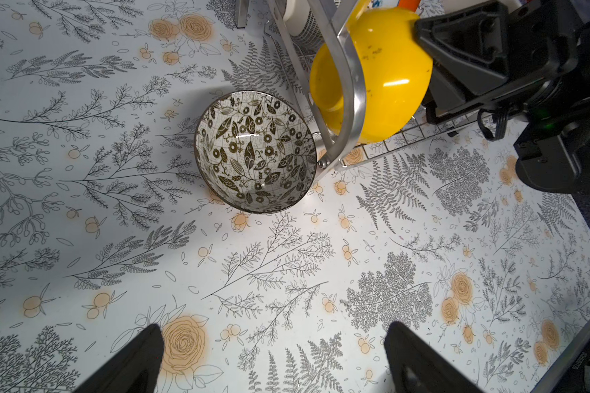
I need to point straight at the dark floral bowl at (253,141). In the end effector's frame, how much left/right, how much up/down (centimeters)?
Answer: Left 2.1 cm, up 2.8 cm
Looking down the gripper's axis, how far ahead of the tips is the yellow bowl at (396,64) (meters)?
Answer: 0.135 m
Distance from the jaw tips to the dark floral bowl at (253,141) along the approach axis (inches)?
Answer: 8.0 in
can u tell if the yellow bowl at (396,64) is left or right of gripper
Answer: Right
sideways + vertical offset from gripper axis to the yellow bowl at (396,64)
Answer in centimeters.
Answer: Right 9.3 cm, up 9.7 cm
